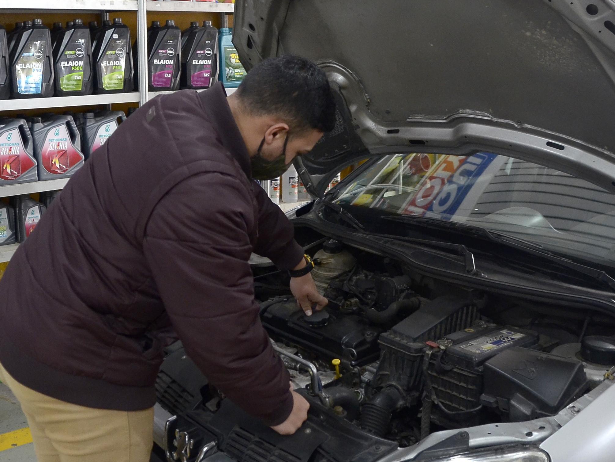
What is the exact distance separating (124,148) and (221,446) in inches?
31.8

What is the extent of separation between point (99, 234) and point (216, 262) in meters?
0.34

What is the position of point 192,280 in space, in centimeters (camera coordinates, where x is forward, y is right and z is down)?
(160, -25, 11)

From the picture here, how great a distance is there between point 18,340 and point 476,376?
3.83ft

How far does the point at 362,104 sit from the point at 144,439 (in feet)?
4.23

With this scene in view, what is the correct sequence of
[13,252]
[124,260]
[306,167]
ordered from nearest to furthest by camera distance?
[124,260] → [306,167] → [13,252]

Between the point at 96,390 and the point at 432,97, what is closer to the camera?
the point at 96,390

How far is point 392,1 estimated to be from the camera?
2.07 meters

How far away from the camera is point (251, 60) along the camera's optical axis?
2.58 m

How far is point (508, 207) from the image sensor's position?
2581 mm

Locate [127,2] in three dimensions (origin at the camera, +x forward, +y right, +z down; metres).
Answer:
(3.90, -0.94, -1.19)

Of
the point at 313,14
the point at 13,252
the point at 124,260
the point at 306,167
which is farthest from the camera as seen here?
the point at 13,252

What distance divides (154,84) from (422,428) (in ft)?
9.19

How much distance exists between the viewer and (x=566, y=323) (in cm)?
231

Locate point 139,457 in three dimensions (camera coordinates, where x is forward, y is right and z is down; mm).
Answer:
(1966, -439, 593)

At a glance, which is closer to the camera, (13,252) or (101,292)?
(101,292)

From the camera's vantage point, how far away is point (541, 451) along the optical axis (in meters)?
1.59

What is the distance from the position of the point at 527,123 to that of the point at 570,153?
0.51 ft

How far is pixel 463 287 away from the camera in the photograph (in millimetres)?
2409

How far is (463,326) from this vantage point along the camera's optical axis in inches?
92.6

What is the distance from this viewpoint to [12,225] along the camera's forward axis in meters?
3.91

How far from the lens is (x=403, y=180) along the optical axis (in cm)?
296

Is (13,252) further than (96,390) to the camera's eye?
Yes
